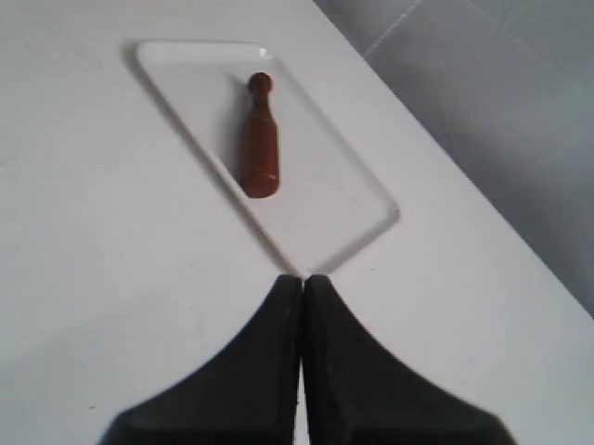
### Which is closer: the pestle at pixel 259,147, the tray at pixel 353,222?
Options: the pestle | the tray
the pestle

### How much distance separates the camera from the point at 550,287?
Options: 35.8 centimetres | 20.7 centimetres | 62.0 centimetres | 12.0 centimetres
62.0 centimetres

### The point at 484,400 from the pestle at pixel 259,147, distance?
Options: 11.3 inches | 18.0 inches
11.3 inches

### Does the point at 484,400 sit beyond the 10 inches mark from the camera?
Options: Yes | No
Yes

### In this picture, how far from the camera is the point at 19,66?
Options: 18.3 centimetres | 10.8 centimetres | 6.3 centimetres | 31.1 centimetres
31.1 centimetres

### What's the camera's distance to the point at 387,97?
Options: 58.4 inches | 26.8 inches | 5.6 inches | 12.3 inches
26.8 inches

